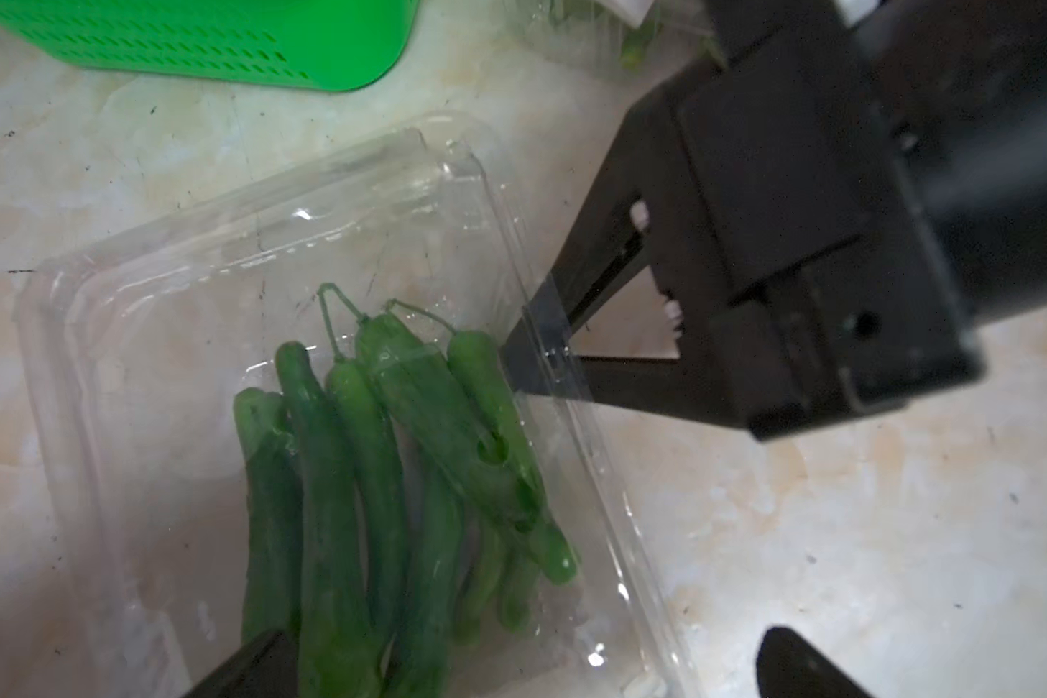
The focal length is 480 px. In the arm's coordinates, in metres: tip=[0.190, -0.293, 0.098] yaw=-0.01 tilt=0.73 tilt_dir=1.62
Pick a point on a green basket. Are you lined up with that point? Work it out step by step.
Green basket: at (277, 18)
Where the gripper would land if lowered straight down: (530, 589)
Offset right in the image: about -0.091 m
Offset up in the image: about 0.193 m
Image right, in the arm's axes = (cos(yaw), sin(yaw)) = (cos(-0.01), sin(-0.01)) = (1.000, -0.010)
Image up, in the arm's axes = (-sin(yaw), cos(yaw)) = (0.010, 1.000)
Move = offset right * image right + offset up * image up = -0.091 * (1.000, -0.010) + 0.193 * (0.010, 1.000) = (-0.089, 0.194) m
New position = tip + move = (0.190, -0.293) + (-0.089, 0.194) = (0.101, -0.099) m
Distance to move = sqrt((-0.089)^2 + 0.194^2) = 0.213 m
Lined up (within 0.02 m)? 0.213 >= 0.02, so no
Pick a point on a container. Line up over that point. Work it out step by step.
Container: at (157, 318)
Where the gripper would land if lowered straight down: (530, 589)
Offset right in the image: about -0.166 m
Offset up in the image: about 0.105 m
Image right, in the arm's axes = (cos(yaw), sin(yaw)) = (cos(-0.01), sin(-0.01)) = (1.000, -0.010)
Image up, in the arm's axes = (-sin(yaw), cos(yaw)) = (0.010, 1.000)
Move = offset right * image right + offset up * image up = -0.166 * (1.000, -0.010) + 0.105 * (0.010, 1.000) = (-0.165, 0.107) m
New position = tip + move = (0.190, -0.293) + (-0.165, 0.107) = (0.025, -0.186) m
Distance to move = sqrt((-0.165)^2 + 0.107^2) = 0.197 m
Already lined up (within 0.02 m)? 0.197 >= 0.02, so no
